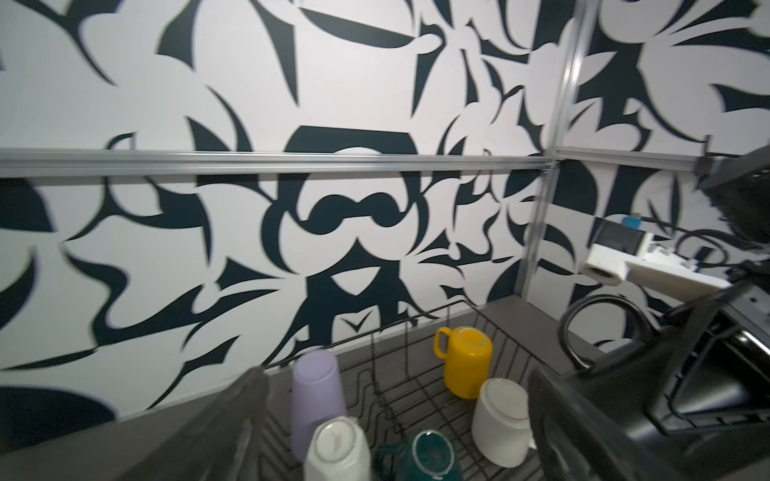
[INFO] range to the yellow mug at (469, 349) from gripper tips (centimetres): 44.4
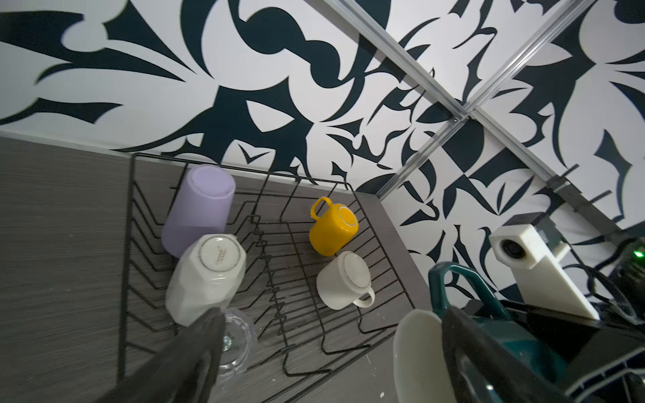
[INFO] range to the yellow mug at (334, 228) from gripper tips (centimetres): 39.5
